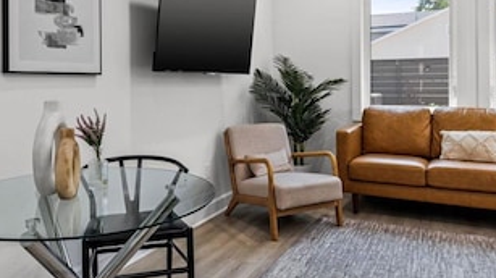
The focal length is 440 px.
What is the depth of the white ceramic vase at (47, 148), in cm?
159.0
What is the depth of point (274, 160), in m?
3.96
